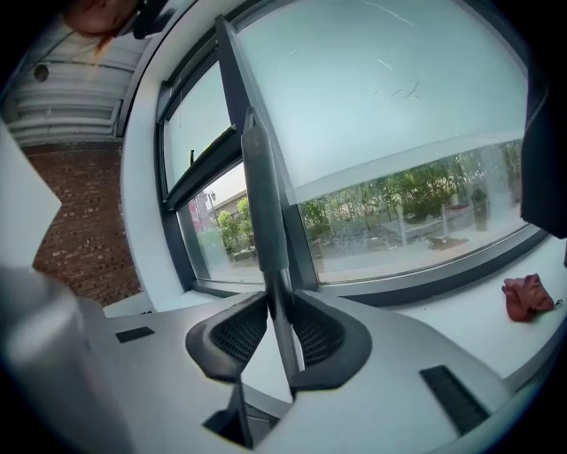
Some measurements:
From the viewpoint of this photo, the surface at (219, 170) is 548 millimeters away.
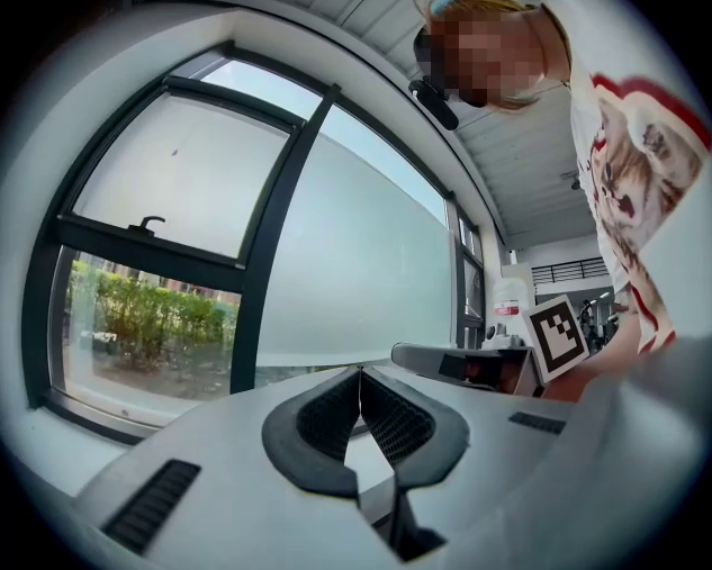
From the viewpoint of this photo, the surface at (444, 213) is 1724 millimeters away.
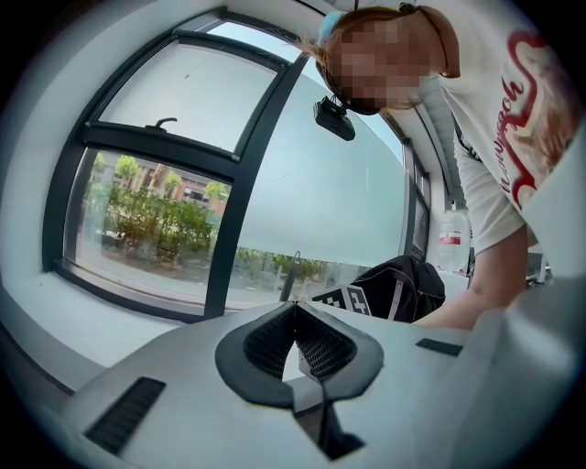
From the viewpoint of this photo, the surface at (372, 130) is 1022 millimeters away.
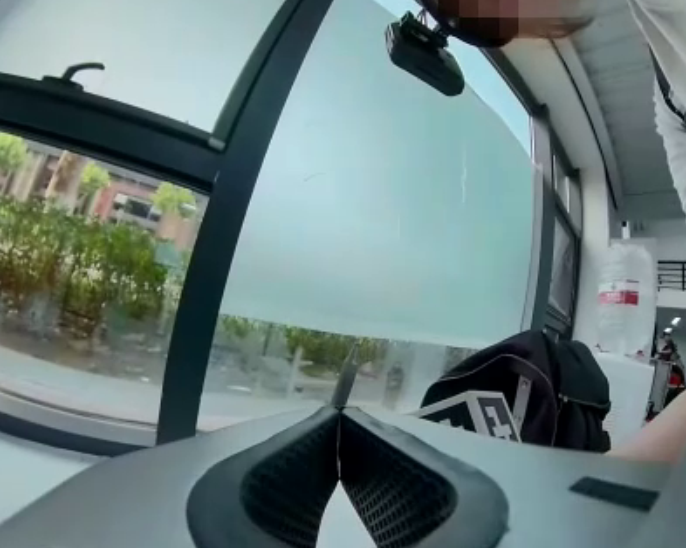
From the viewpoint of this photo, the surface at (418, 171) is 867 millimeters away.
